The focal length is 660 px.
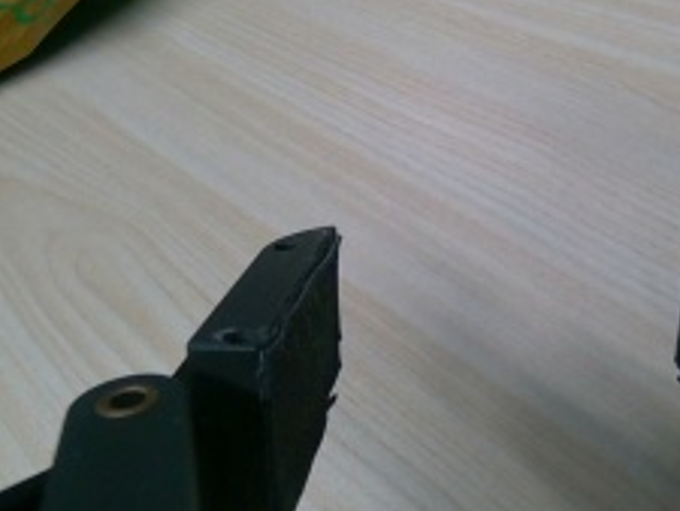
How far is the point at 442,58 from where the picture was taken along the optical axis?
172mm

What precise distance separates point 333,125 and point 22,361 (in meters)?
0.101

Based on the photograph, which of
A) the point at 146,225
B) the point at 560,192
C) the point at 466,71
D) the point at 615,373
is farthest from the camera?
the point at 146,225

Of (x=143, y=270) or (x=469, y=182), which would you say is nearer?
(x=469, y=182)

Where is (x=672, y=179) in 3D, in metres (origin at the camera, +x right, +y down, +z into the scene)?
(0.072, -0.016, 0.132)

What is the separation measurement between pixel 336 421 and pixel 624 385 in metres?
0.059

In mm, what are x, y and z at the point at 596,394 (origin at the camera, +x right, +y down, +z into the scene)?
(50, 27, 122)

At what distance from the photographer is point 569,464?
11.9 cm

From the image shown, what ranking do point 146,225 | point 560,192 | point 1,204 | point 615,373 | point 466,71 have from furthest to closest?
1. point 1,204
2. point 146,225
3. point 466,71
4. point 560,192
5. point 615,373

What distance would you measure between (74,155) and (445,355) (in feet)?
0.447

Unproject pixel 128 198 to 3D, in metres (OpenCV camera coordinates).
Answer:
(-0.058, -0.016, 0.196)

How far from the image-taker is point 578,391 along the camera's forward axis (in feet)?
0.405

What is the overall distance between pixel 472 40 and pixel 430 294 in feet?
0.238

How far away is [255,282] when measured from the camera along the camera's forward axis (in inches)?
3.32

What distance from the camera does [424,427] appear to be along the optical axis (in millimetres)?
134

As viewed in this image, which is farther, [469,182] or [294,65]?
[294,65]

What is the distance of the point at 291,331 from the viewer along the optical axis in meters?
0.077

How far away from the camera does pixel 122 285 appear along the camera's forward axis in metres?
0.183

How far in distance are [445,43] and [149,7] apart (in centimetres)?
11.3

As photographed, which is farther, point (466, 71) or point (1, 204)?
point (1, 204)

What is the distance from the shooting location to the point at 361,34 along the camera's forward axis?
0.617 ft

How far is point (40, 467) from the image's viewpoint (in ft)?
0.551

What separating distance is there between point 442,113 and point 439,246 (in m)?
0.038
